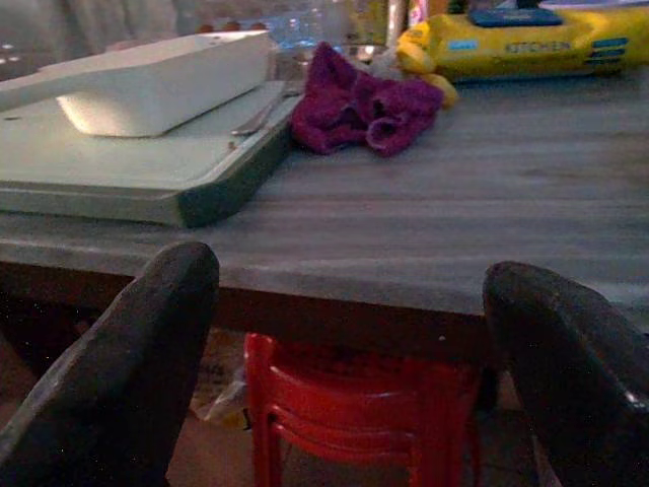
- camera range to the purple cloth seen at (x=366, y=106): 33.5 centimetres
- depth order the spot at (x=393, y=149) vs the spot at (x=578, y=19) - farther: the spot at (x=578, y=19)
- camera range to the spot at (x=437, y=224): 21.8 centimetres
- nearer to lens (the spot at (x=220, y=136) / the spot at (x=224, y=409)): the spot at (x=220, y=136)
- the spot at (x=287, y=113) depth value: 34.0 centimetres
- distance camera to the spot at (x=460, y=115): 36.8 centimetres
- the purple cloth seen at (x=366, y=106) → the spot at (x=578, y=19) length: 27.9 centimetres
